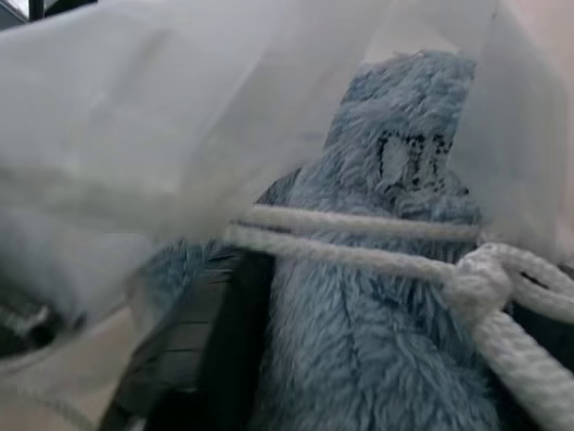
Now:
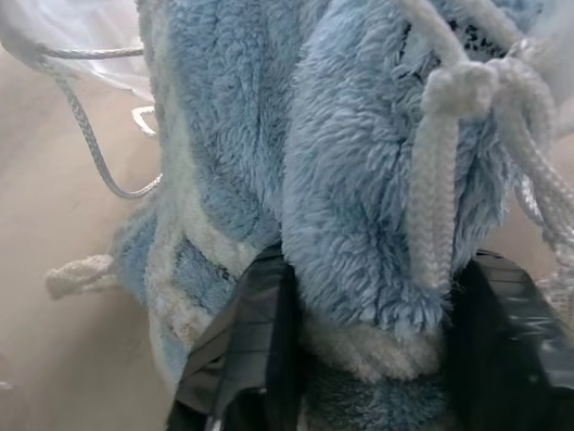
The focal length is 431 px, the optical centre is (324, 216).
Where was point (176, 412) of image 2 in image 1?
on the gripper
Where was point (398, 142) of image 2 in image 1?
moved
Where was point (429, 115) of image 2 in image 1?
moved
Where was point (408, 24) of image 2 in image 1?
moved
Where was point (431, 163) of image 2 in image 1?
moved
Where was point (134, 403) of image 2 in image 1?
out of view
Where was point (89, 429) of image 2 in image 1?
out of view
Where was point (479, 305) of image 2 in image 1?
on the gripper
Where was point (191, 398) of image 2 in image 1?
on the gripper
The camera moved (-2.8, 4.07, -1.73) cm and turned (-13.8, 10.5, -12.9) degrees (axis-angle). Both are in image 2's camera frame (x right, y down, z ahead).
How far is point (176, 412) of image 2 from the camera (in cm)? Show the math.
Same point in image 1: it moves with the camera, so can't triangulate
Estimated depth: about 5.7 cm
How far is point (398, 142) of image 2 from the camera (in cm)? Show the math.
Same point in image 1: it moved, so can't triangulate
Estimated depth: about 6.3 cm
